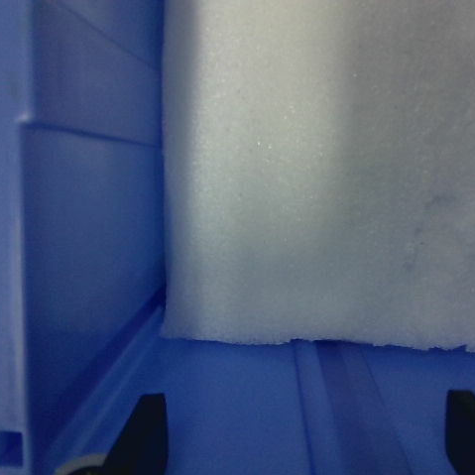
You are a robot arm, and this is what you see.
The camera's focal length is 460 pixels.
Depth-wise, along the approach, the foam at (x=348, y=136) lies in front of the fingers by 5.8 cm.
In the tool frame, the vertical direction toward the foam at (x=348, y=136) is up.
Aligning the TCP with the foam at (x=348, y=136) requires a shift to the right.
